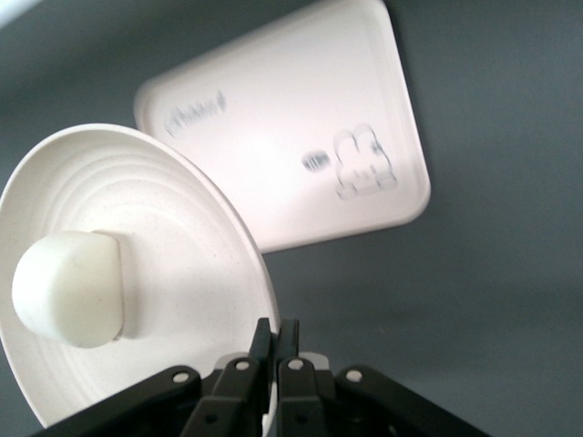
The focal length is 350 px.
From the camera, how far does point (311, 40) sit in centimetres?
35.1

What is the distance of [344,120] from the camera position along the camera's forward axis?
13.77 inches

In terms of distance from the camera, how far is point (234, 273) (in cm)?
18.7

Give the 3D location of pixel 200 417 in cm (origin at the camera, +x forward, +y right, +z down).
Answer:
(8.8, -2.4, 5.0)

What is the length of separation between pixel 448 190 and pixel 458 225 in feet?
0.11

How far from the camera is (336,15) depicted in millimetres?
339

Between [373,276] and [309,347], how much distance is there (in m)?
0.11

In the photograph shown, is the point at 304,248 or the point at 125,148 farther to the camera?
the point at 304,248

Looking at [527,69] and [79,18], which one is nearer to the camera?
[527,69]

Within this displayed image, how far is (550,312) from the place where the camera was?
0.31 metres

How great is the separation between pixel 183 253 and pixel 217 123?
9.27 inches

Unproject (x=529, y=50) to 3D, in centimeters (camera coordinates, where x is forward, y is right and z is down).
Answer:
(29.5, 19.9, -14.3)

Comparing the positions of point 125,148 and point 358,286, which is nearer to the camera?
point 125,148

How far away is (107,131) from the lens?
177 mm

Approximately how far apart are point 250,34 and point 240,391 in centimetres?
36.7

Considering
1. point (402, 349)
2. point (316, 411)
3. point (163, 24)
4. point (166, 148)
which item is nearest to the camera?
point (316, 411)

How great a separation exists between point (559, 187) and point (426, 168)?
4.30 inches

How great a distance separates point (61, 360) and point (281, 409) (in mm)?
211

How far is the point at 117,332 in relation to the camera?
8.78 inches

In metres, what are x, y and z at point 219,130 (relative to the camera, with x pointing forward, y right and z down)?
(0.396, -0.083, -0.100)

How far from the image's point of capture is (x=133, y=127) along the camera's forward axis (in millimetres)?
438

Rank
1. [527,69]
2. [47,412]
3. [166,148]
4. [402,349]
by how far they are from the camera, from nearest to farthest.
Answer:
[166,148] < [47,412] < [527,69] < [402,349]

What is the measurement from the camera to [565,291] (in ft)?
1.00
